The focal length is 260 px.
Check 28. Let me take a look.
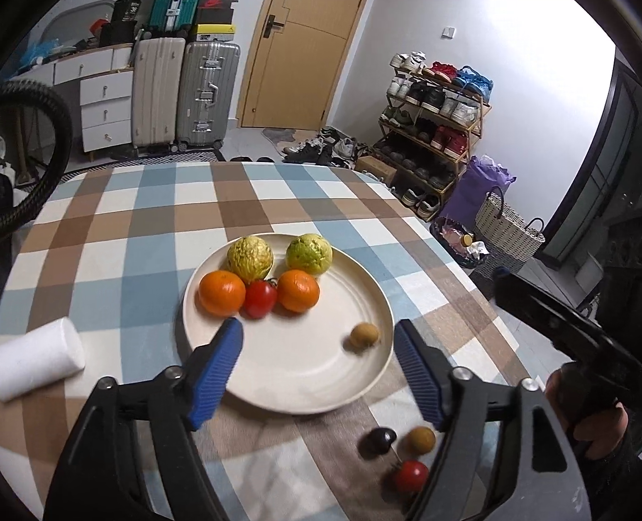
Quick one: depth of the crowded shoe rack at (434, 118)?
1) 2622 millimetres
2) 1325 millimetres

2

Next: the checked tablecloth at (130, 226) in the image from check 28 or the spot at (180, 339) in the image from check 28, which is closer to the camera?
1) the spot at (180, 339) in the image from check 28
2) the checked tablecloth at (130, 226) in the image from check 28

1

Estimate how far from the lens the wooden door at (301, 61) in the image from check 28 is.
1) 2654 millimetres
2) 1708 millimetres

2

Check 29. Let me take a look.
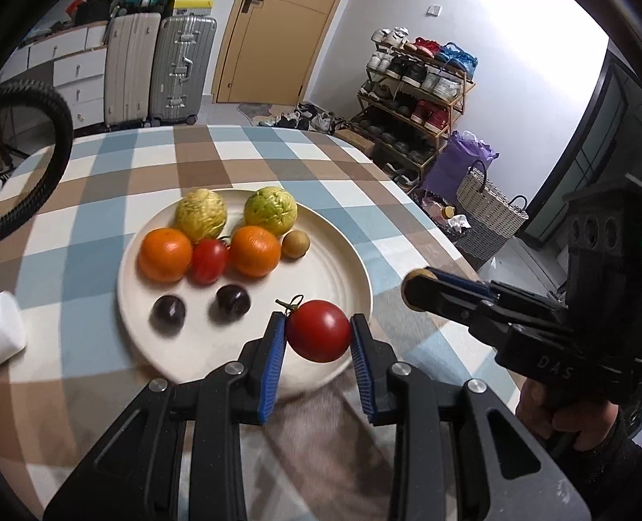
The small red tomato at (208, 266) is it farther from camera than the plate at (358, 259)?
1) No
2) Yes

1

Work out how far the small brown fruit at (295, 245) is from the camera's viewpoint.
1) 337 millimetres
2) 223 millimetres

2

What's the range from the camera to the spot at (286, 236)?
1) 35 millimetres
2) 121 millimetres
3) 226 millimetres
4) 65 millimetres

3

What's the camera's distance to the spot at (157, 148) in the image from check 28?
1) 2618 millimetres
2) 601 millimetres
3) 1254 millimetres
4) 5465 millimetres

3

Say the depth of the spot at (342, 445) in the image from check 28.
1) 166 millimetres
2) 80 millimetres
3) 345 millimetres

1

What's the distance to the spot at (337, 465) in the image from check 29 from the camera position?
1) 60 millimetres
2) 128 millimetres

2

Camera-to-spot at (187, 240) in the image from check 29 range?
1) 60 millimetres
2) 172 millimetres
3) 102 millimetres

2

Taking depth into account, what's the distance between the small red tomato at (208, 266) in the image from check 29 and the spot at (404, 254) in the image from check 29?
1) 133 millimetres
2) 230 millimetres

2

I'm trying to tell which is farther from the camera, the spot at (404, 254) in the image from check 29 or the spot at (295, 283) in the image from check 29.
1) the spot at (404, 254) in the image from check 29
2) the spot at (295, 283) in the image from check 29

1

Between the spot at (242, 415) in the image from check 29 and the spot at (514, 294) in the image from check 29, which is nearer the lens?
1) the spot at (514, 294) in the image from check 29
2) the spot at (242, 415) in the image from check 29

2

